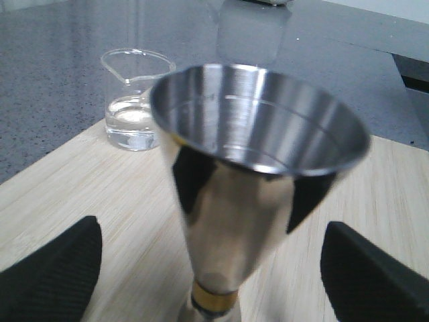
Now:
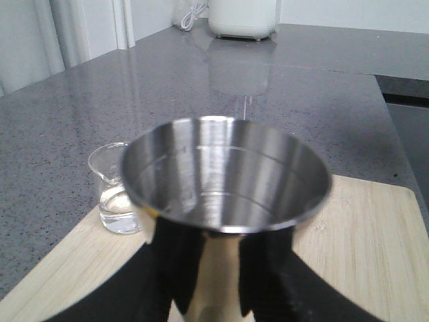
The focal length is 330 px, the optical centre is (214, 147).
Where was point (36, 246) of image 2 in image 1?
[30, 152]
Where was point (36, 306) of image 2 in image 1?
[29, 202]
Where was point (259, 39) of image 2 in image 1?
[275, 5]
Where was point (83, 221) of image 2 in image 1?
[85, 132]
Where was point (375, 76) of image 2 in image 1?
[392, 54]
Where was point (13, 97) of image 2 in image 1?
[12, 15]
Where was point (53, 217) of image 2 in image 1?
[50, 128]
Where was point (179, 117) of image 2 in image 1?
[190, 60]
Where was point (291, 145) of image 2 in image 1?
moved
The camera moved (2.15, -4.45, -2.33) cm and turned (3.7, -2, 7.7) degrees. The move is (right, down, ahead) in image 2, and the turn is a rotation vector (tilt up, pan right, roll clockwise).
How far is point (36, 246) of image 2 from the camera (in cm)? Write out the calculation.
Match in image 1: (30, 152)
Lens distortion: small
Corrected for the turn = (30, 152) rotated by (-3.7, 2, -7.7) degrees = (48, 197)
Shift in y = 197 - 246 = -49 px
Pixels from centre = 197 - 147 = 50 px
Depth = (focal length × move down - pixels from centre × move ahead) / shift = (330 × (-4.45) - 50 × (-2.33)) / (-49) = (-1468.5 - (-116.5)) / (-49) = -1352 / (-49) = 27.6 cm
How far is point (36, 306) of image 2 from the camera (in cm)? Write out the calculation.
Match in image 1: (29, 202)
Lens distortion: small
Corrected for the turn = (29, 202) rotated by (-3.7, 2, -7.7) degrees = (52, 246)
Shift in y = 246 - 306 = -60 px
Pixels from centre = 246 - 147 = 99 px
Depth = (focal length × move down - pixels from centre × move ahead) / shift = (330 × (-4.45) - 99 × (-2.33)) / (-60) = (-1468.5 - (-230.67)) / (-60) = -1237.83 / (-60) = 20.6 cm
